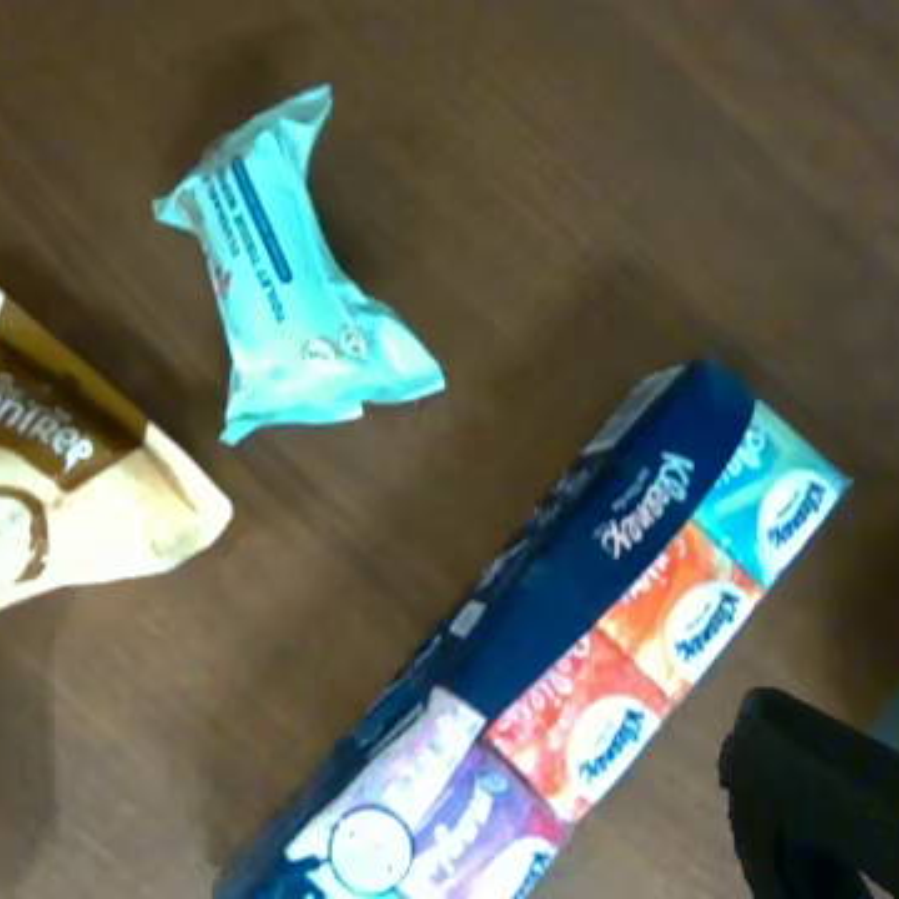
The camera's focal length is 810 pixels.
lateral and vertical gripper move to the teal packet at <293, 263>: Left: 1.4 centimetres, then up: 0.7 centimetres
TCP approach offset of the cream pouch at <11, 450>: 17.1 centimetres
the teal packet at <293, 263> approach depth from the jaw tips: 21.1 centimetres
the tissue multipack at <585, 675> approach depth from the jaw tips: 14.3 centimetres
the cream pouch at <11, 450> left/right of gripper: Left
